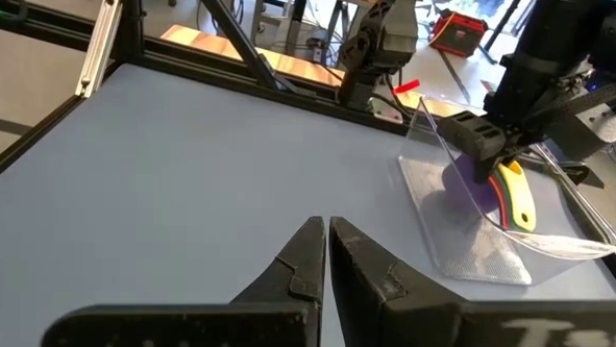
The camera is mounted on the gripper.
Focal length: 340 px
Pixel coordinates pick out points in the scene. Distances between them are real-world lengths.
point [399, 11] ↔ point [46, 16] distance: 53 centimeters
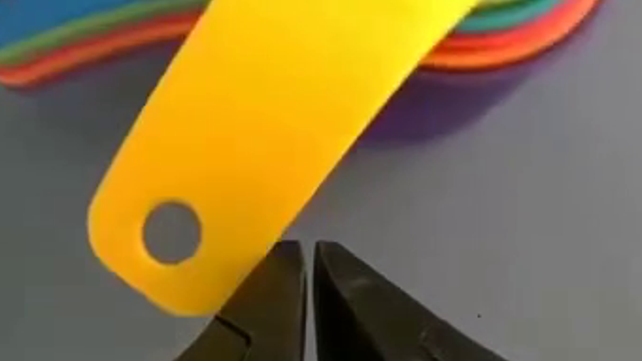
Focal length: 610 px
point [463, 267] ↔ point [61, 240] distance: 11 centimeters
